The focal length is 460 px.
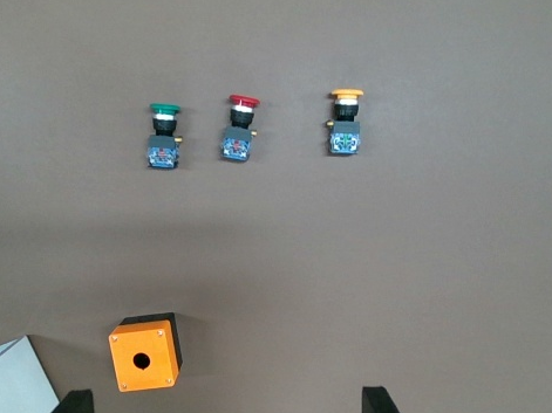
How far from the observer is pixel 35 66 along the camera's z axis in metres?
0.572

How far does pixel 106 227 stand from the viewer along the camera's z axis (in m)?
0.597

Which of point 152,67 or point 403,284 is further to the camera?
point 403,284

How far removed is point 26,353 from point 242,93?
0.455 meters

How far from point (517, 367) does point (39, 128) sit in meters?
0.726

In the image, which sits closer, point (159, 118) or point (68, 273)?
point (159, 118)

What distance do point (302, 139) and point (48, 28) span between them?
0.349 m

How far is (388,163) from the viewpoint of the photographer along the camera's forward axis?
1.957ft

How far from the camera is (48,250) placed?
0.599m

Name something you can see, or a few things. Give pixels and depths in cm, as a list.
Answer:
- yellow button [346, 122]: 56.9 cm

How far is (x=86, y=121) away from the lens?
0.581 meters

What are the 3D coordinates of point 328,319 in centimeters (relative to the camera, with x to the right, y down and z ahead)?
(7.2, 15.7, 61.9)

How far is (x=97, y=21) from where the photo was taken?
568 mm

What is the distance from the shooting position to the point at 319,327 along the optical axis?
0.619m

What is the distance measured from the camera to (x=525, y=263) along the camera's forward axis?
61.5 cm

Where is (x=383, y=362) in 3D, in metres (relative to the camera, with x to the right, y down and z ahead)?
(0.150, 0.218, 0.627)

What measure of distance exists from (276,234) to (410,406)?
315 mm
